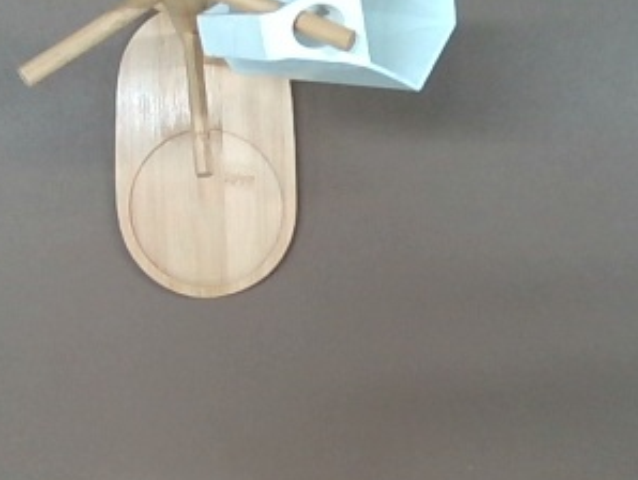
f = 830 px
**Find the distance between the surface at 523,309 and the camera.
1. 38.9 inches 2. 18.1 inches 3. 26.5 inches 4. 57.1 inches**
3

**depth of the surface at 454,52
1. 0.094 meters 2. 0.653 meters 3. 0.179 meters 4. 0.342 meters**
2

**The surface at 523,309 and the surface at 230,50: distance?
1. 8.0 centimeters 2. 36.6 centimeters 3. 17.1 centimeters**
2

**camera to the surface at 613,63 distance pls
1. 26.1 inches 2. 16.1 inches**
1

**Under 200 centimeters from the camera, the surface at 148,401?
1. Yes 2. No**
1

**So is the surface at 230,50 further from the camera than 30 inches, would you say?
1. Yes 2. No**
2

